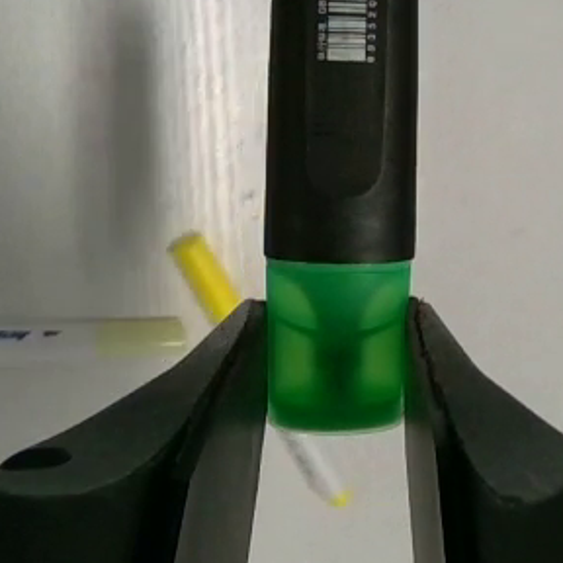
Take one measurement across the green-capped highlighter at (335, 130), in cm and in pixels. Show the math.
True size ≈ 2.6 cm
Edges: (269, 130), (416, 132)
Apparent size = √((416 − 269)² + (132 − 130)²) = 147 px
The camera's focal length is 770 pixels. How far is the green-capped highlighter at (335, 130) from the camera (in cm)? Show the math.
Depth = focal length × true size ÷ apparent size = 770 × 2.6 ÷ 147 = 13.6 cm
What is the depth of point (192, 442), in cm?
8.2
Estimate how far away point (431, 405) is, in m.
0.10
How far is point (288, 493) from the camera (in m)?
0.30
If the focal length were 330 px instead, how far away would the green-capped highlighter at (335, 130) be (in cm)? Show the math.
Depth = focal length × true size ÷ apparent size = 330 × 2.6 ÷ 147 = 5.8 cm
